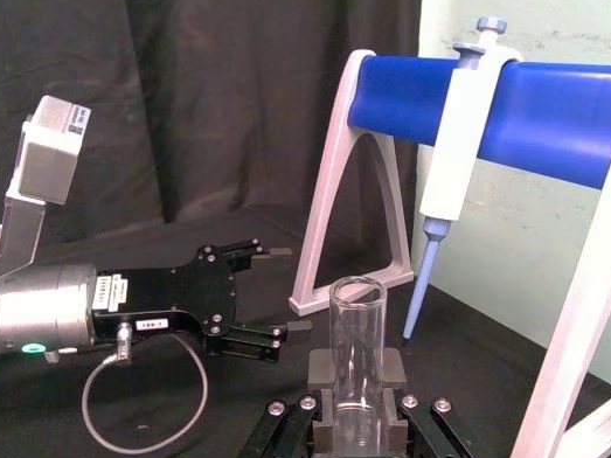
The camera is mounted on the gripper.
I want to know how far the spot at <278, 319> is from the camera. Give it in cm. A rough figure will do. 51 centimeters
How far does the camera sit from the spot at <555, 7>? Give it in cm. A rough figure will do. 64 centimeters
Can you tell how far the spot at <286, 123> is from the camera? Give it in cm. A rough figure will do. 80 centimeters
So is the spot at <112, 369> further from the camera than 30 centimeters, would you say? yes
